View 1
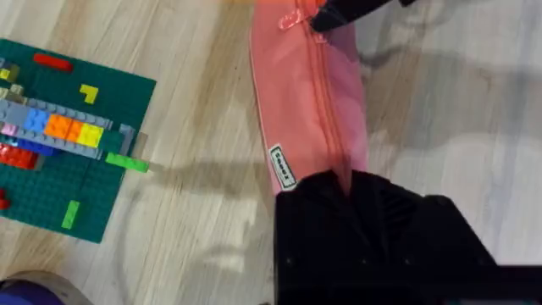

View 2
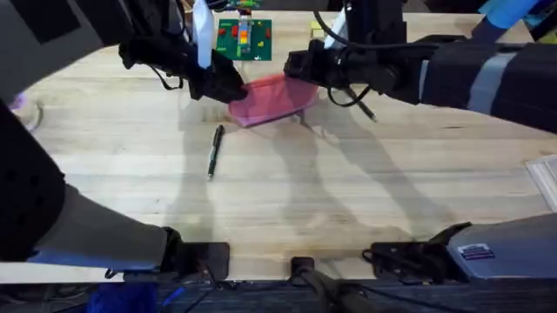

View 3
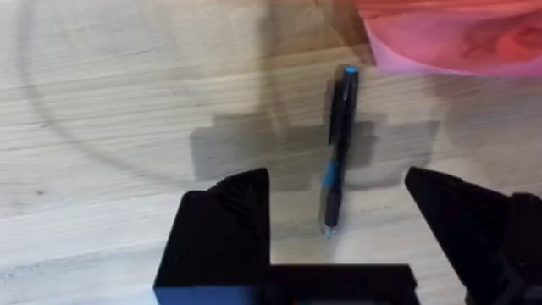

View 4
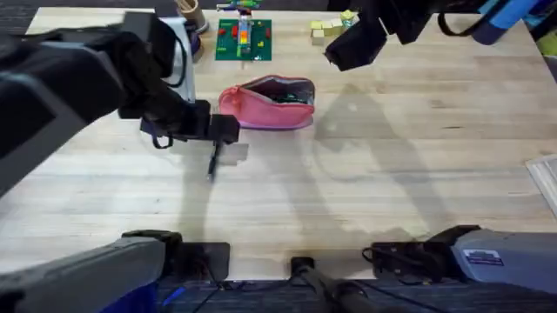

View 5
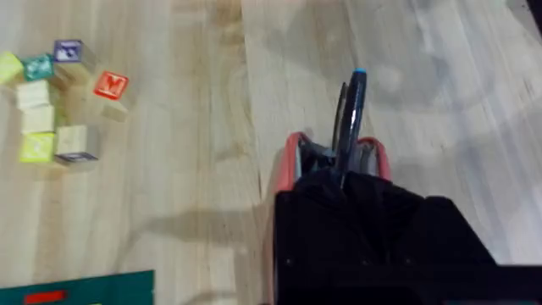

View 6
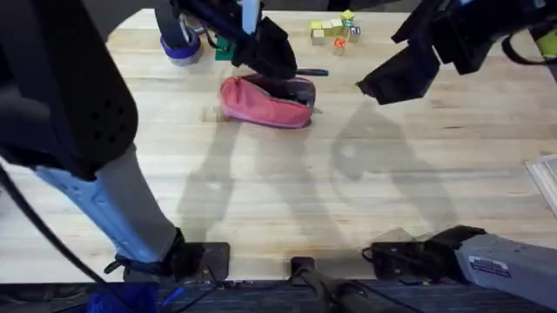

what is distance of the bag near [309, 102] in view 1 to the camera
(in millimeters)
The distance between the lens and the bag near [309, 102] in view 1 is 210 mm.
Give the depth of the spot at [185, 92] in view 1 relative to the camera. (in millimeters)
The camera depth at the spot at [185, 92] in view 1 is 304 mm.
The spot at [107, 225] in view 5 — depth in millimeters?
The distance between the camera and the spot at [107, 225] in view 5 comes out to 317 mm.
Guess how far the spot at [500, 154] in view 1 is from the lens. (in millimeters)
The spot at [500, 154] in view 1 sits 304 mm from the camera.
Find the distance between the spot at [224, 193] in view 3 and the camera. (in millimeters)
The picture puts the spot at [224, 193] in view 3 at a depth of 159 mm.
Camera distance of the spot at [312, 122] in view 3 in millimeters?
The camera depth at the spot at [312, 122] in view 3 is 224 mm.
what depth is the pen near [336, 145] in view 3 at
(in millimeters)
The estimated depth of the pen near [336, 145] in view 3 from the camera is 227 mm.
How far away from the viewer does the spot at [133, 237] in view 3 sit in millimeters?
The distance between the lens and the spot at [133, 237] in view 3 is 252 mm.
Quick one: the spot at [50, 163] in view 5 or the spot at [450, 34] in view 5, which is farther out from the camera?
In terms of distance to the camera, between the spot at [450, 34] in view 5 and the spot at [50, 163] in view 5 the larger belongs to the spot at [450, 34] in view 5.
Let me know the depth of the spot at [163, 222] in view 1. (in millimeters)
In camera coordinates, the spot at [163, 222] in view 1 has a depth of 286 mm.
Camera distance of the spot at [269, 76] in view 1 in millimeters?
The spot at [269, 76] in view 1 lies at roughly 237 mm from the camera.
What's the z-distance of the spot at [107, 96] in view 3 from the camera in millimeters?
The spot at [107, 96] in view 3 has a depth from the camera of 200 mm.
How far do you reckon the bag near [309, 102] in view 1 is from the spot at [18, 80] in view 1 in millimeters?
The actual distance between the bag near [309, 102] in view 1 and the spot at [18, 80] in view 1 is close to 286 mm.
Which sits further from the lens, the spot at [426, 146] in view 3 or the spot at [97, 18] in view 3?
As for the spot at [97, 18] in view 3 and the spot at [426, 146] in view 3, the farther away is the spot at [426, 146] in view 3.
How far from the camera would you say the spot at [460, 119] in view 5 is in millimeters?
From where the picture was taken, the spot at [460, 119] in view 5 is about 361 mm away.
